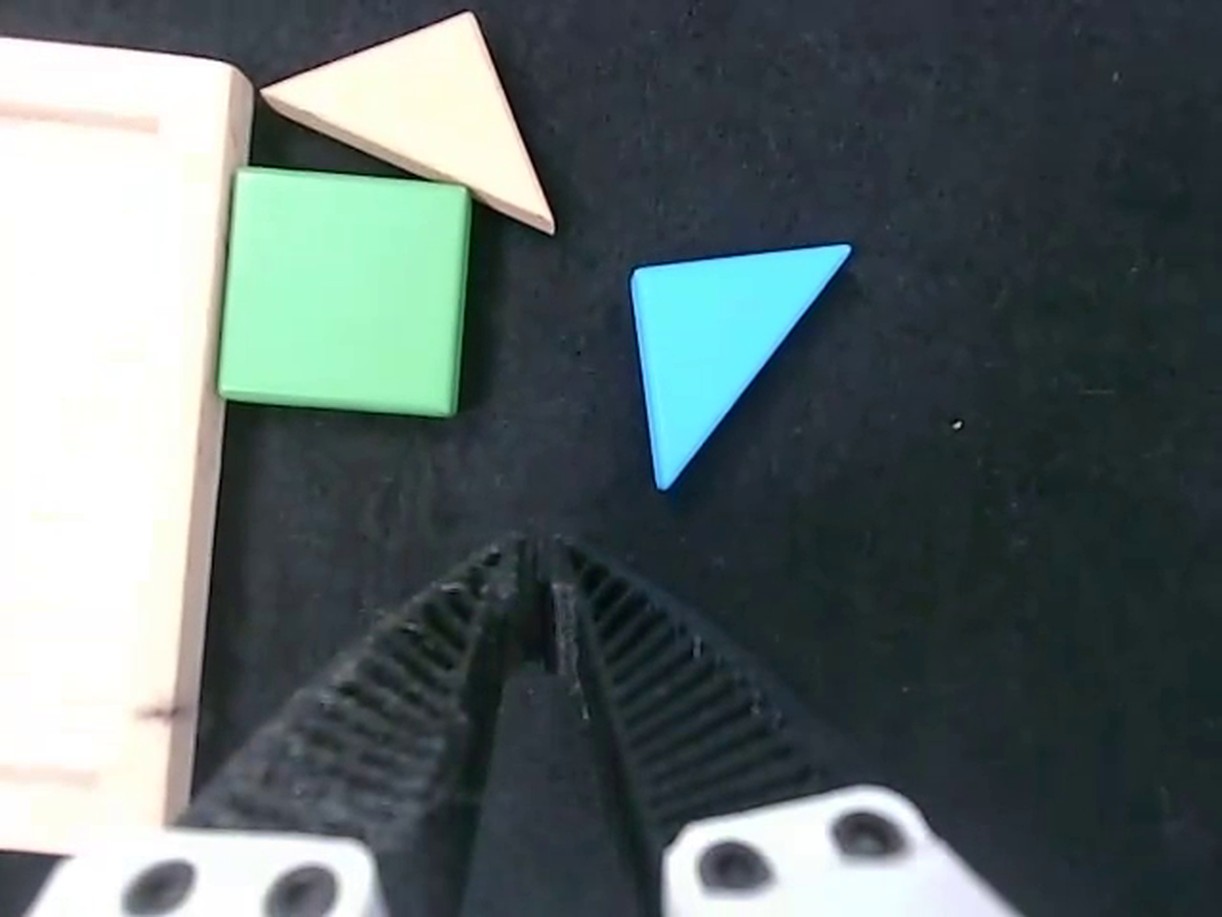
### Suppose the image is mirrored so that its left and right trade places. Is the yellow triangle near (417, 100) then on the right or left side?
Right

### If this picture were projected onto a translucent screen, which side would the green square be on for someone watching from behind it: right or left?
Right

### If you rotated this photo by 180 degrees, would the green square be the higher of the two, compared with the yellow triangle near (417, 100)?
Yes

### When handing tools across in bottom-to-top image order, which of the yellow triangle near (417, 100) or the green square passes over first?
The green square

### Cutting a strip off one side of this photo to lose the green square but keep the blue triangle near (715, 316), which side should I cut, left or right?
Left

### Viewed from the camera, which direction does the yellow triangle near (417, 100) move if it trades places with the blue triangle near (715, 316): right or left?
Right

